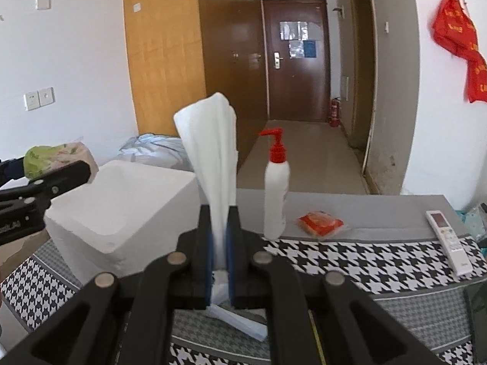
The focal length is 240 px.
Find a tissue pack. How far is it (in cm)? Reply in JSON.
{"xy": [58, 154], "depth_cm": 17.4}
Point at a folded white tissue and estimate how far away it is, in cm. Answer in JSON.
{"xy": [213, 151], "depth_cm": 13.8}
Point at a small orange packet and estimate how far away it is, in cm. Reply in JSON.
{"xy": [319, 223], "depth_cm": 39.2}
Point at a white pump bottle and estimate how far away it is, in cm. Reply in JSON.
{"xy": [275, 193], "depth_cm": 36.5}
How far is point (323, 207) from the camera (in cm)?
46.8
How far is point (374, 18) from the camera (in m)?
1.390
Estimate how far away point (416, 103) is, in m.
0.925
